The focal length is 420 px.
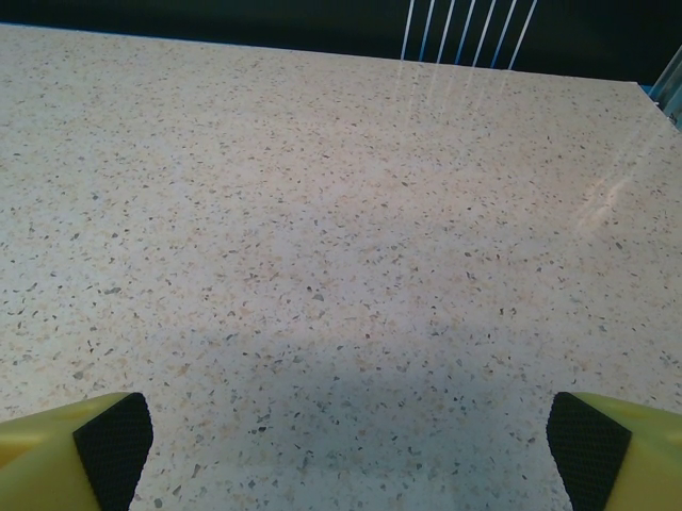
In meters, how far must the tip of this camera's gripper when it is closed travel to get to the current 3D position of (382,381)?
0.097

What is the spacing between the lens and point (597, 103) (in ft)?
1.224

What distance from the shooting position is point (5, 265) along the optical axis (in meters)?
0.210

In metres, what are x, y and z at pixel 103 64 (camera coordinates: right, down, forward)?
(-0.201, -0.165, 0.347)

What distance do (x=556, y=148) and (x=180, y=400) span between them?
31.2cm

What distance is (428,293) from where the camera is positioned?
220 mm

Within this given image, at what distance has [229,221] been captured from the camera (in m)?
0.242

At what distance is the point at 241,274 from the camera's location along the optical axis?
0.218 metres

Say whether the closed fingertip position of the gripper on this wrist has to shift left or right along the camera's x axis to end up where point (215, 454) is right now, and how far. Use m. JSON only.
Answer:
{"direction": "left", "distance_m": 0.051}

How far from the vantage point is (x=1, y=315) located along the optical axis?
19.2 cm

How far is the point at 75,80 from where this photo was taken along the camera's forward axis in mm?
328

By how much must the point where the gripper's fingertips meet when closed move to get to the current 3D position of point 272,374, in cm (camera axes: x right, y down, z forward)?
(-3.2, 1.6, 9.1)

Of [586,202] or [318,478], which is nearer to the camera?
[318,478]

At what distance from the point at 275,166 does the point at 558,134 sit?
0.754 feet

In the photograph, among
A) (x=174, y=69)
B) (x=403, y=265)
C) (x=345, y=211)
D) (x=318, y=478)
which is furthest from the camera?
(x=174, y=69)

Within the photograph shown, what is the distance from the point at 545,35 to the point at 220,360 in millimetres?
419

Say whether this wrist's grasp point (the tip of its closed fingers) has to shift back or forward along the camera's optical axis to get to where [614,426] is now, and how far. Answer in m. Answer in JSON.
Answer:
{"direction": "back", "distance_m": 0.022}

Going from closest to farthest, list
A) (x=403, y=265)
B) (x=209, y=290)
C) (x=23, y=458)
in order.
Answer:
(x=23, y=458)
(x=209, y=290)
(x=403, y=265)

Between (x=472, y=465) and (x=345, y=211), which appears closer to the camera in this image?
(x=472, y=465)

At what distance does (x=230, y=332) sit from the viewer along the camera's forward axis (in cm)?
19.6

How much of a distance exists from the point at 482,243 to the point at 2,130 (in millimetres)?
323

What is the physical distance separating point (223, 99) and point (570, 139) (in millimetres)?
277

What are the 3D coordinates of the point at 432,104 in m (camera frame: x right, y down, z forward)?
(0.074, -0.129, 0.346)

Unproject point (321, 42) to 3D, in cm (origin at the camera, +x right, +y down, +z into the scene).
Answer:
(-2.1, -21.7, 41.3)

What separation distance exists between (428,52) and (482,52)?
5.3 cm

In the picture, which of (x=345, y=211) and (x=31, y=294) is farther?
(x=345, y=211)

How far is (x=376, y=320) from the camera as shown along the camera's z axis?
0.206 m
